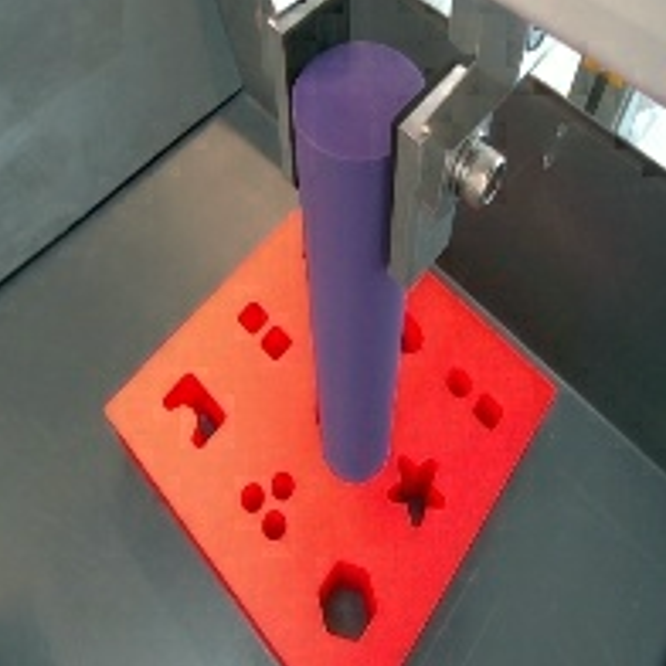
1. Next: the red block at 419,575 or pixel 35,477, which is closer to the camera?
The red block at 419,575.
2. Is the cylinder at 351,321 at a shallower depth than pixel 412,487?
Yes.
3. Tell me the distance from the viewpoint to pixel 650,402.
About 39.4 cm.
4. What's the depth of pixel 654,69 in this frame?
About 6.6 cm.
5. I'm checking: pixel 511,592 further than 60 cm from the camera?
No.
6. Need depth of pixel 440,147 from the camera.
About 10.5 cm.
